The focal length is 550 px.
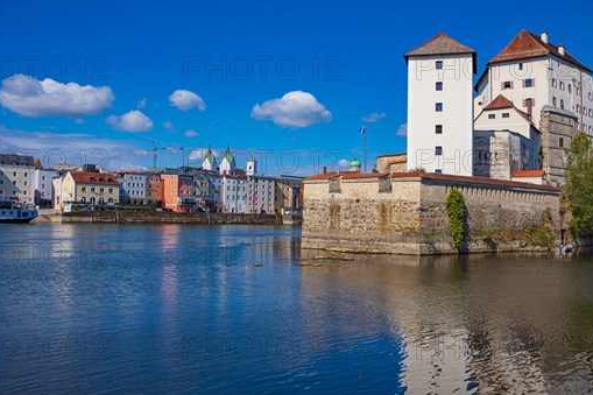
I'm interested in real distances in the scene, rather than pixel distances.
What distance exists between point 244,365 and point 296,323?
4.08m

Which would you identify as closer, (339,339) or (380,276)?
(339,339)

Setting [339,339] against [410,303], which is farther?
[410,303]

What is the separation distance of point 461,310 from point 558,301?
4.58m

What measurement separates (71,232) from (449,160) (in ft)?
143

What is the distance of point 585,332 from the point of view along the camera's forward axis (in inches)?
575

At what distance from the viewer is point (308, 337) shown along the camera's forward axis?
45.1 feet

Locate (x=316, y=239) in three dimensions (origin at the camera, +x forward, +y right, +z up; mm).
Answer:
(40679, 1468, -3110)

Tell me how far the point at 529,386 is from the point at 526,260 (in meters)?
26.0

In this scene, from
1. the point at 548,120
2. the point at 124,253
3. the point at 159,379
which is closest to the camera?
the point at 159,379

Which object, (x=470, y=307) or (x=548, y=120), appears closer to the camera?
(x=470, y=307)

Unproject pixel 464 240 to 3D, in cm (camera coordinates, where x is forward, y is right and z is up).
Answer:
(3673, 1123, -289)

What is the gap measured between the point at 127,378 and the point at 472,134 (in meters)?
37.7

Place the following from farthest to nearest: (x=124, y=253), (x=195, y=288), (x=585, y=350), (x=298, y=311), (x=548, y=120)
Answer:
1. (x=548, y=120)
2. (x=124, y=253)
3. (x=195, y=288)
4. (x=298, y=311)
5. (x=585, y=350)

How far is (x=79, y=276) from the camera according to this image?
2510 centimetres

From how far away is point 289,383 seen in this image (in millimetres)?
10307

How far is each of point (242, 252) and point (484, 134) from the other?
81.4 feet

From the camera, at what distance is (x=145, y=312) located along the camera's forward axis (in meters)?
16.8

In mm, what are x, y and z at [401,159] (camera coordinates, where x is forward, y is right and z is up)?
(50965, 9746, 3570)

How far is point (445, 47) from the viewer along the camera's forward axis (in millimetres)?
43868

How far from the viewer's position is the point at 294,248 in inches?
1681

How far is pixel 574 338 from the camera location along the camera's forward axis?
550 inches

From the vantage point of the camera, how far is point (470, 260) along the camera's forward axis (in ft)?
108
